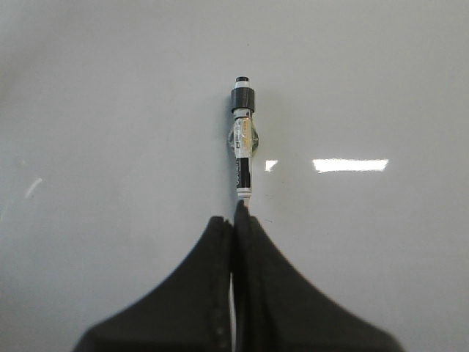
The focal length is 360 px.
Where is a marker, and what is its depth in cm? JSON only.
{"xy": [243, 142], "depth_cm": 34.4}
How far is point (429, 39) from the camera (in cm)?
37.1
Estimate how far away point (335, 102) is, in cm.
36.8
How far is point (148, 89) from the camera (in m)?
0.375
